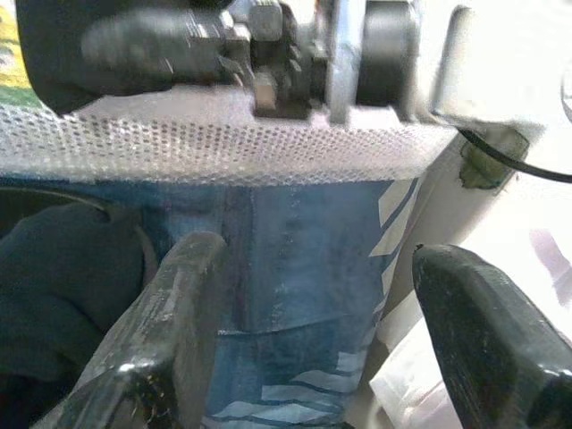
Estimate the camera's range to point (559, 353). Answer in centimetres. Round it. Say it as you would aloud.
Six centimetres

From the viewpoint of this shot, is point (381, 373) under 40 centimetres away? True or false?
False

What distance separates point (323, 94) from the camera (centimetres)? Round it. Say it as you would aloud.
Fifteen centimetres

Work out whether point (501, 329) or point (210, 235) is the more distant one.
Point (210, 235)

depth of point (250, 337)
Answer in centimetres. Round it. Say it as you would aloud.
Forty-nine centimetres

